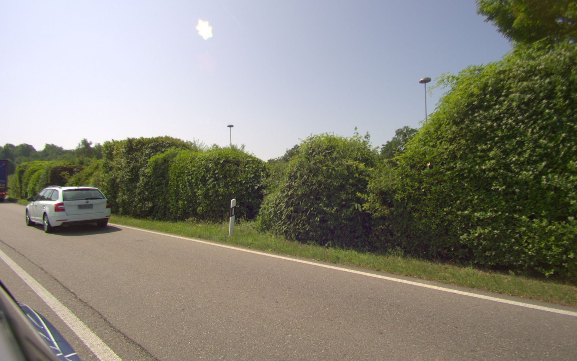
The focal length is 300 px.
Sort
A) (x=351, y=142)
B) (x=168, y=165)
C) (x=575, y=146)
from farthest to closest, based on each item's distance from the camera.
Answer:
(x=168, y=165) > (x=351, y=142) > (x=575, y=146)

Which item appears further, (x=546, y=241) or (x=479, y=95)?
(x=479, y=95)

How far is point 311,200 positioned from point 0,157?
35.2m

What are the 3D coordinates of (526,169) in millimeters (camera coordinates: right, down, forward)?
(3491, -140, 4312)

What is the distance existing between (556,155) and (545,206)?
27.5 inches

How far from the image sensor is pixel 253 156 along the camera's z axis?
1063 centimetres

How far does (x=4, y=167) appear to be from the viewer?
2870cm

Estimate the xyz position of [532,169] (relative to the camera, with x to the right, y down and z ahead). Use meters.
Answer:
(3.52, -0.14, 4.24)

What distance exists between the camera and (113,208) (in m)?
9.57

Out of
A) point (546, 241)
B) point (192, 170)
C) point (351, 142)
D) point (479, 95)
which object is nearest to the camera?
point (546, 241)

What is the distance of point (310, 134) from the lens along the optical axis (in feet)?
24.0

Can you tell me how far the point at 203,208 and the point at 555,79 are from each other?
30.4 ft

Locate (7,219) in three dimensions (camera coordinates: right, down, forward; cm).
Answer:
(-1268, 180, 1378)

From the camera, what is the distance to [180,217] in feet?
36.6

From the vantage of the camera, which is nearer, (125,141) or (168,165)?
(168,165)

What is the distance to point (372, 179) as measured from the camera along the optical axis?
6177 millimetres

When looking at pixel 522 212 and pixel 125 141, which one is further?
pixel 125 141

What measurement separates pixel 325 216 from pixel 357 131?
7.42 feet

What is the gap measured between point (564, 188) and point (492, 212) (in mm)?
894

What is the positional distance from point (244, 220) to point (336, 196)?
4065 millimetres

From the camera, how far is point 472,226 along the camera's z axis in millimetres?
4871

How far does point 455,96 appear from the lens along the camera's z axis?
4.90 meters

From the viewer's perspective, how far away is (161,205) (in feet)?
38.2
